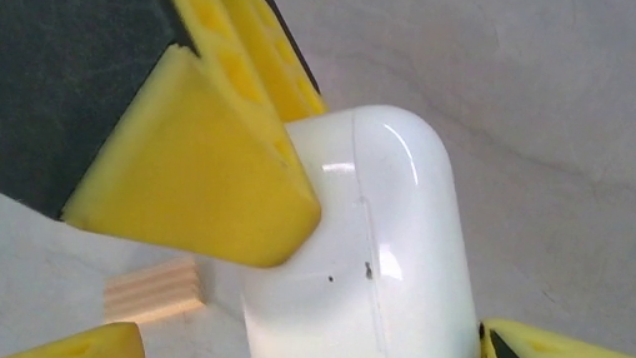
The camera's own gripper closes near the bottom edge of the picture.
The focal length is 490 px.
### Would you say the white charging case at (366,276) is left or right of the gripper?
right

